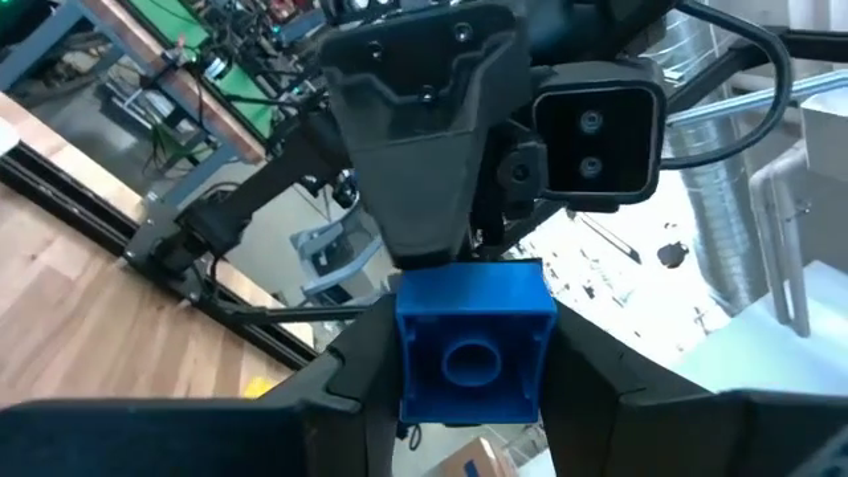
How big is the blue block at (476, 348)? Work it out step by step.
Real span: about 3.7 cm
Edge pixels: (475, 264), (478, 422)
Apparent span = sqrt((478 - 475)^2 + (422 - 264)^2) = 158 px
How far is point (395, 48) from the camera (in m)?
0.150
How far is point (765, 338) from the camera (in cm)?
267.4
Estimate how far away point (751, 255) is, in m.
2.649
